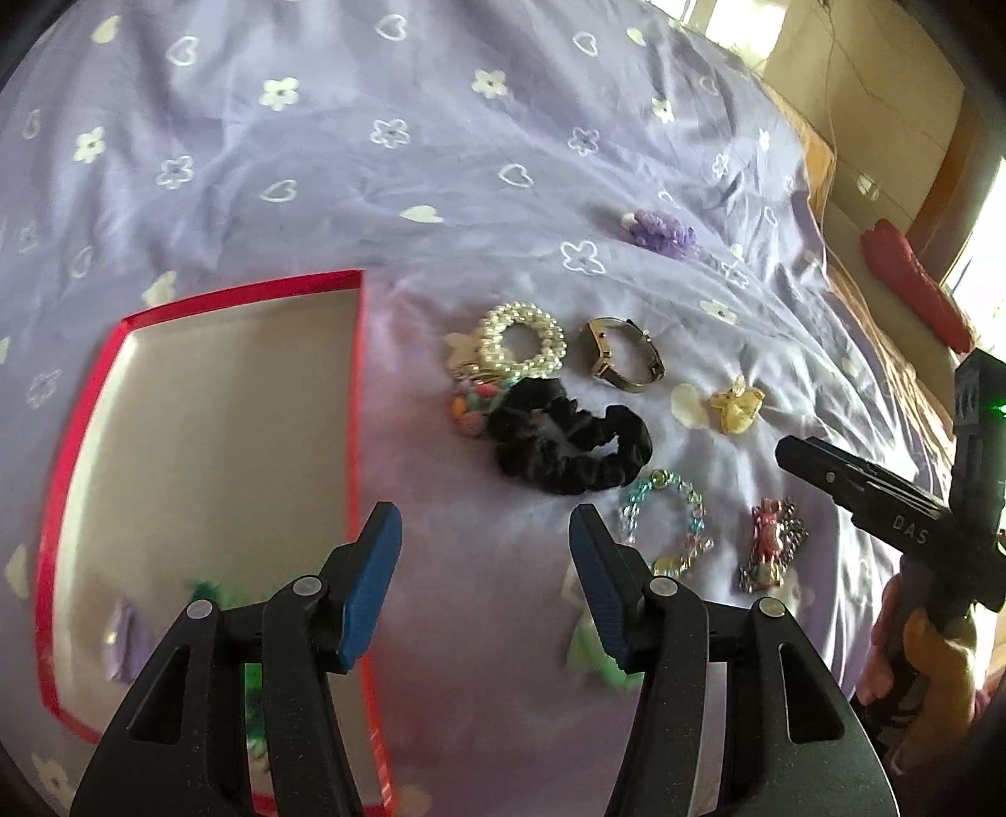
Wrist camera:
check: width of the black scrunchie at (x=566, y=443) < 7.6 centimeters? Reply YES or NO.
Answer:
YES
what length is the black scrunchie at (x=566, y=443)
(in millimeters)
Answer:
84 millimeters
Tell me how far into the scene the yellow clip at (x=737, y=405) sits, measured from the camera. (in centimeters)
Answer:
23.0 centimeters
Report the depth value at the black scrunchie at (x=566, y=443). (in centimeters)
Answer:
19.2 centimeters
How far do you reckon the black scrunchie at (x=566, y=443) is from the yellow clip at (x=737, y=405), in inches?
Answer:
5.6 inches
